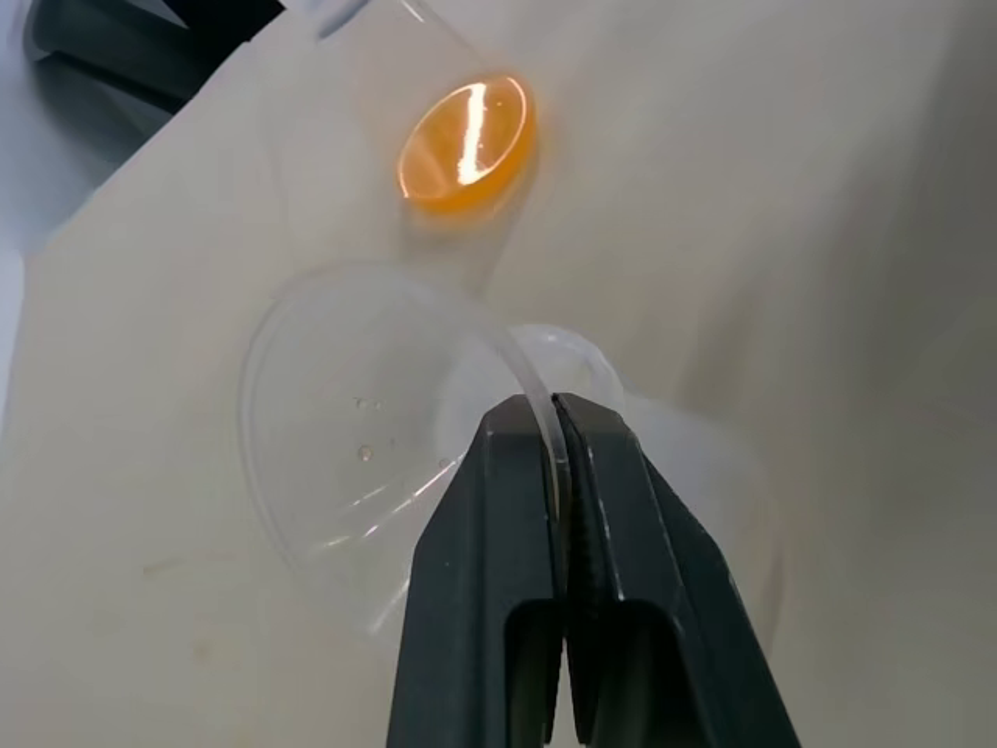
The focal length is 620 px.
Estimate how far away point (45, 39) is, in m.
0.844
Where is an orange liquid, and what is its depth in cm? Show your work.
Location: (472, 144)
Edges: (414, 203), (527, 89)
Span in pixels = sqrt((527 - 414)**2 + (203 - 89)**2) = 161 px
Physical span ~ 8.1 cm
Distance from the camera = focal length * physical span / span in pixels = 620 * 8.1 / 161 = 31.2 cm
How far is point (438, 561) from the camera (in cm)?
6.4
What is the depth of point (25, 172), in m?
0.809
